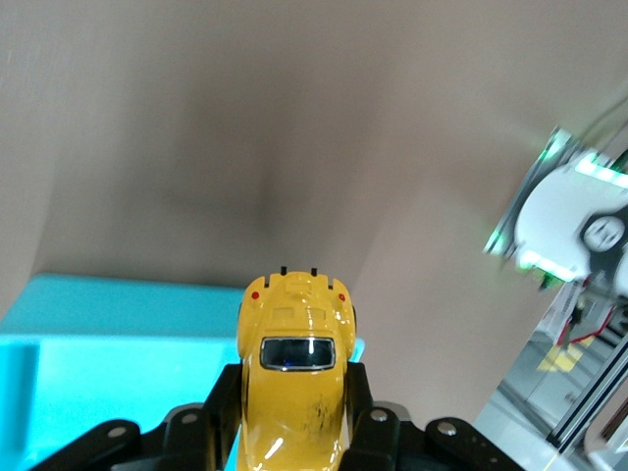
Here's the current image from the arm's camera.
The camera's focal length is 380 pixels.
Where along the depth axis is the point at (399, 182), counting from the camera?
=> 45.7 cm.
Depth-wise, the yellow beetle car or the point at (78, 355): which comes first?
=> The yellow beetle car.
